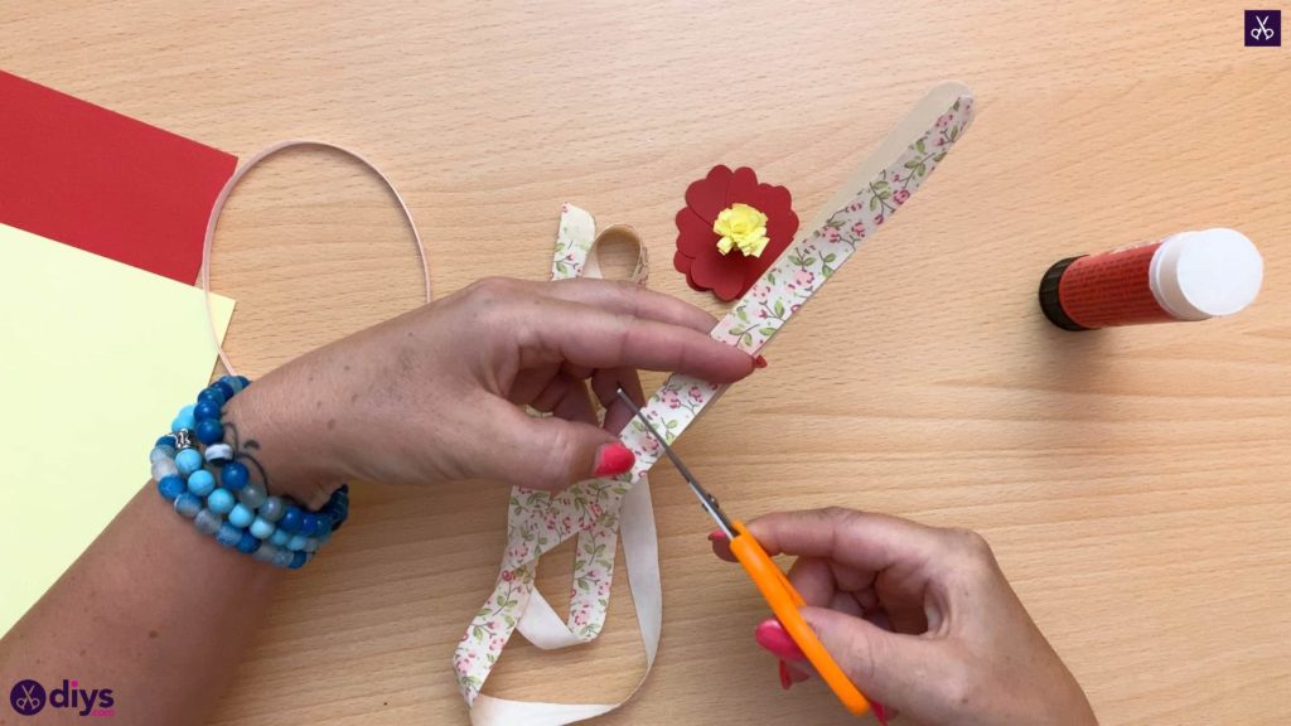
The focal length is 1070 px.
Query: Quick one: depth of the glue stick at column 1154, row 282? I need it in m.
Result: 0.36
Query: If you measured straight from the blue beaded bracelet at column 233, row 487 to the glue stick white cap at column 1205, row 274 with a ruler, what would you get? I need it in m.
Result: 0.32
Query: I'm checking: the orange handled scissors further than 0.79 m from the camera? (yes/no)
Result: No.
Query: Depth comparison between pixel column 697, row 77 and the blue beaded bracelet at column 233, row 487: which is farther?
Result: pixel column 697, row 77
